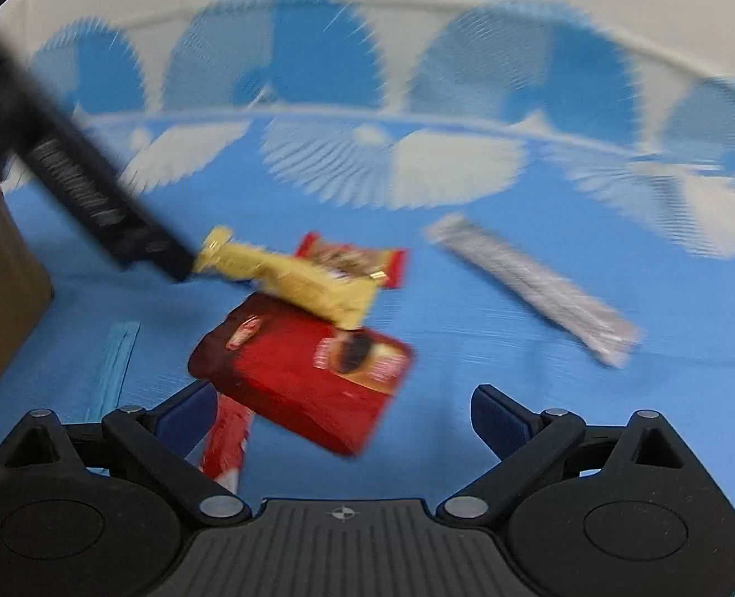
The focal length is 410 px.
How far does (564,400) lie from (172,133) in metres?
0.477

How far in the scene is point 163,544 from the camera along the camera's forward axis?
0.045 m

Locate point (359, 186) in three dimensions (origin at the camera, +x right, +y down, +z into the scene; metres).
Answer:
(-0.006, -0.090, 0.326)

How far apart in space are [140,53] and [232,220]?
0.310 m

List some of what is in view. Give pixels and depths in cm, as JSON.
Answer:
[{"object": "small red-ended candy bar", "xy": [348, 261], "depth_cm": 25.6}, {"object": "yellow bar", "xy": [292, 281], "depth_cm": 23.4}, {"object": "thin red stick", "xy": [226, 441], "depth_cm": 17.9}, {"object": "light blue stick", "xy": [112, 367], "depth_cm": 20.9}, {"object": "silver stick pack", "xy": [532, 282], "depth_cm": 23.8}, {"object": "red pouch", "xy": [305, 371], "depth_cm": 20.4}]

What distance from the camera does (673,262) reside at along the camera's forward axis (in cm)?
25.0

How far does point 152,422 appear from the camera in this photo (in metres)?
0.090

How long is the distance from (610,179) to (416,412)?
0.298 meters

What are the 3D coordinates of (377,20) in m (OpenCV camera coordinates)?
(0.013, -0.284, 0.356)

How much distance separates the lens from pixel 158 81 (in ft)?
1.347

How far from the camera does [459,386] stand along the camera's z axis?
197mm

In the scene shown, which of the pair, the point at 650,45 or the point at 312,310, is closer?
the point at 312,310

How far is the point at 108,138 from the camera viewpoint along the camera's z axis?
0.438m

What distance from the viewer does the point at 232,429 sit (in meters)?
0.184

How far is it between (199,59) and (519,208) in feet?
1.258

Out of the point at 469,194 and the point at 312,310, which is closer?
the point at 312,310

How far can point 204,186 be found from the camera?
1.129 ft

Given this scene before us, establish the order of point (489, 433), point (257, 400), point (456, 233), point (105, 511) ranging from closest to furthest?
point (105, 511) → point (489, 433) → point (257, 400) → point (456, 233)
